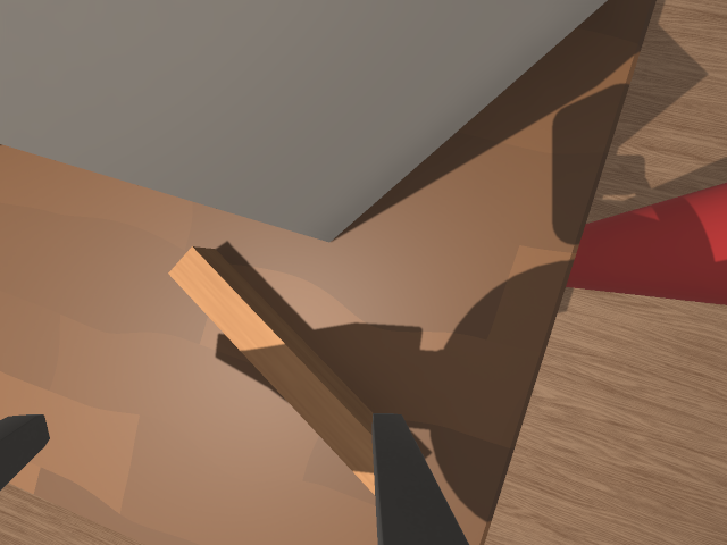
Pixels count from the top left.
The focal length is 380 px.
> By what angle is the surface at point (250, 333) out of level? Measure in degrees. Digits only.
0
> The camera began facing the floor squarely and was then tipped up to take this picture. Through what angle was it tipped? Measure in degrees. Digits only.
9
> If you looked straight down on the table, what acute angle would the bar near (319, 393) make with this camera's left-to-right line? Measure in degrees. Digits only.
44
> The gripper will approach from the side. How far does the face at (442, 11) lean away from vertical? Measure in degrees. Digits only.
0
